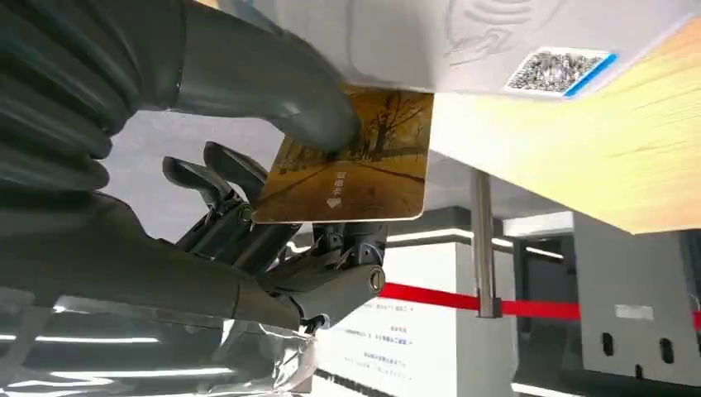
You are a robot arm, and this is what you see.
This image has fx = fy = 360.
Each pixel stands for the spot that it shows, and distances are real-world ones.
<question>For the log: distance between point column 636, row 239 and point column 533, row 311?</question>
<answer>~444 millimeters</answer>
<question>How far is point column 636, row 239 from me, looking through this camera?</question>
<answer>~828 millimeters</answer>
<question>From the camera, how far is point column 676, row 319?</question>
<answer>~753 millimeters</answer>
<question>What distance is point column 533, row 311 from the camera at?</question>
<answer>~1172 millimeters</answer>
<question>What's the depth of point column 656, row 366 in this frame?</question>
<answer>~750 millimeters</answer>
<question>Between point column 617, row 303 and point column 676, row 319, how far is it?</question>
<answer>~100 millimeters</answer>
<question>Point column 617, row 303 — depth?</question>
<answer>~821 millimeters</answer>
